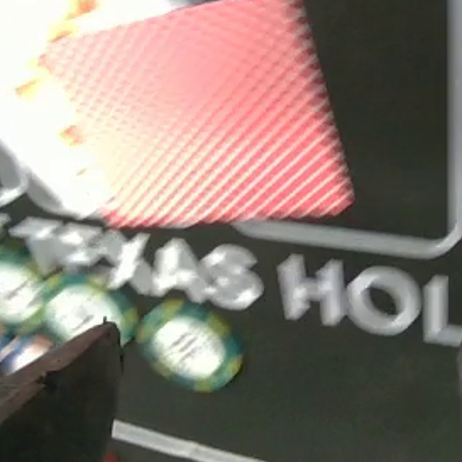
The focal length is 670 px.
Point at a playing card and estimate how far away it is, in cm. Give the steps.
Pixel: (200, 102)
Edges: (169, 14), (222, 220)
Size in pixels = √((222 - 169)² + (220 - 14)²) = 213 px
Real size ≈ 6.3 cm
Depth = focal length × real size / size in pixels = 670 × 6.3 / 213 = 19.8 cm
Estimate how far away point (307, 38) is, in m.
0.164
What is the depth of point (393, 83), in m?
0.162
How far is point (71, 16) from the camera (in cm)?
18.7
